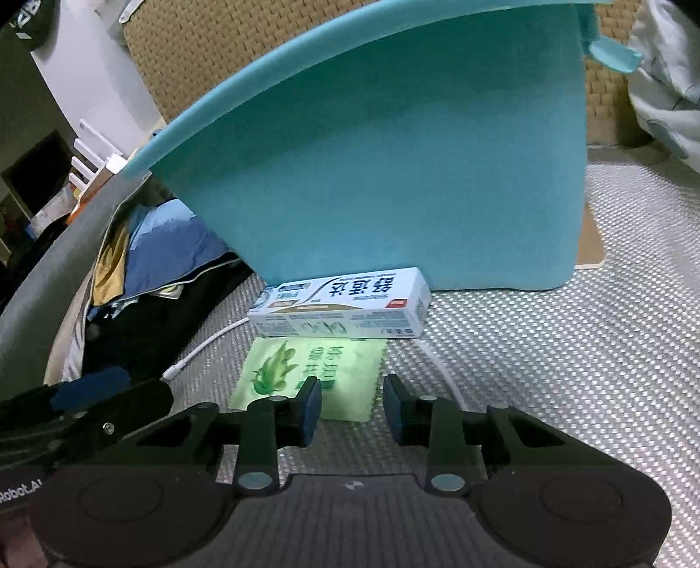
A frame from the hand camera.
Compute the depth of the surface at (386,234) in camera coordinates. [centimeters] I'd say 15.9 cm.
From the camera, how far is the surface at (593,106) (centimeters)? Approximately 19.8 cm.
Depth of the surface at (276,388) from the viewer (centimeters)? Somewhere near 19.3 cm.
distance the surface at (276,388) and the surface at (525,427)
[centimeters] I'd say 15.1 cm.
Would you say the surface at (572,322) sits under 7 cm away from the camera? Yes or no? No.
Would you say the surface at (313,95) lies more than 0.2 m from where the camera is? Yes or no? No.
